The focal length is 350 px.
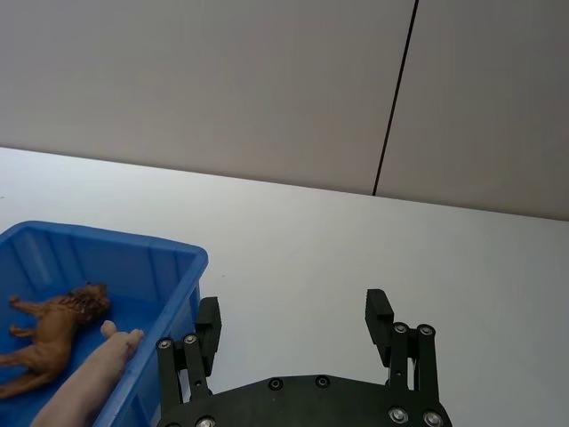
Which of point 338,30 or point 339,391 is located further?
point 338,30

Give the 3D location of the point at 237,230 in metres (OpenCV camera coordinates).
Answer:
(-0.057, 0.021, 0.437)

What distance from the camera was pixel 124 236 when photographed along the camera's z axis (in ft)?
0.987

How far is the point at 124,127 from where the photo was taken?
1.764 feet

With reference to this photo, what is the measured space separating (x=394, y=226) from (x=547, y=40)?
267 millimetres

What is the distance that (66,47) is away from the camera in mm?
485

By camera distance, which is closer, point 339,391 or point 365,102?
point 339,391

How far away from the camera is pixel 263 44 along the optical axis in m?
0.446

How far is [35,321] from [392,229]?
1.309ft

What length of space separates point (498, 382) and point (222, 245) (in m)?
0.298

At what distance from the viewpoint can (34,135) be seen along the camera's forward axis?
57.0cm

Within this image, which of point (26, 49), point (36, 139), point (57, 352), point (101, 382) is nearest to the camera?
point (101, 382)

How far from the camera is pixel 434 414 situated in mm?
104

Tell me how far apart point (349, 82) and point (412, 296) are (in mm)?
276

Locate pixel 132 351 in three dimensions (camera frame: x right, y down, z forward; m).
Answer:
(-0.107, 0.097, 0.245)

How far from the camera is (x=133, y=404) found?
0.674ft

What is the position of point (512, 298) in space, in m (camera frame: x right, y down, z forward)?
(0.245, 0.090, 0.370)

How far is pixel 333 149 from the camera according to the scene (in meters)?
0.505

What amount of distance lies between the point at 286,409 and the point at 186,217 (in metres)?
0.373

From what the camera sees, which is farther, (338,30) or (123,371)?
(338,30)

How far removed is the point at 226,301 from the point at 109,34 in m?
0.392

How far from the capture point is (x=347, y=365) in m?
0.295

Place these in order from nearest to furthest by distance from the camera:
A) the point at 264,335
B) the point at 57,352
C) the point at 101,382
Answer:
the point at 101,382, the point at 57,352, the point at 264,335
